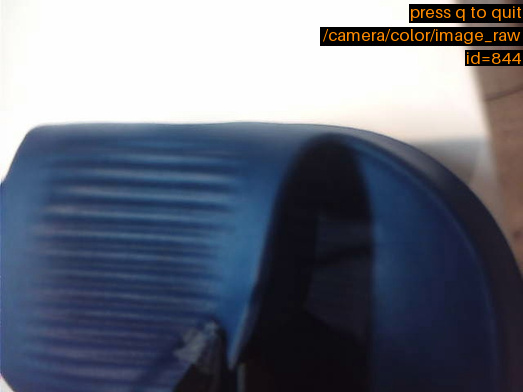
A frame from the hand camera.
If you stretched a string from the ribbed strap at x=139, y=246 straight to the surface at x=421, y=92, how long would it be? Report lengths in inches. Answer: 3.9
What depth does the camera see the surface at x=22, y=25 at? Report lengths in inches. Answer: 7.9
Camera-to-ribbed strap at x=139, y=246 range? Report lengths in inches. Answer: 4.0
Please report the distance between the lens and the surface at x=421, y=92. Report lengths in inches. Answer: 4.7
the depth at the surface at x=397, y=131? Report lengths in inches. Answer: 5.0
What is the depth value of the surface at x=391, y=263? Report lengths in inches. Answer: 4.8
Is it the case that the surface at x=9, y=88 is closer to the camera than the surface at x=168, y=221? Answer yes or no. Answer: No
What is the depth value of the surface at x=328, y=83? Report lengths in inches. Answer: 5.2
